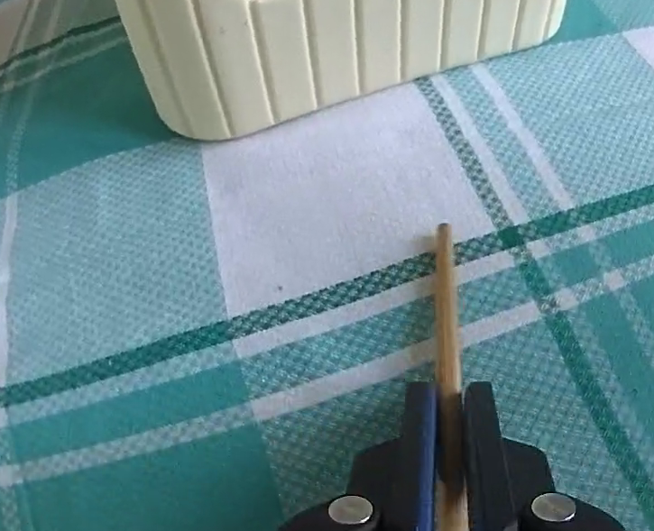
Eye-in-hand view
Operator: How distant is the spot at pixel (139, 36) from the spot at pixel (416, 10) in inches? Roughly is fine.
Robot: Approximately 3 in.
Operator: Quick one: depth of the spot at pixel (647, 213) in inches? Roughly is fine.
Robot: Approximately 6 in.
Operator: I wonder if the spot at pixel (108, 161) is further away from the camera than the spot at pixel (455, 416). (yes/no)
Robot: Yes.
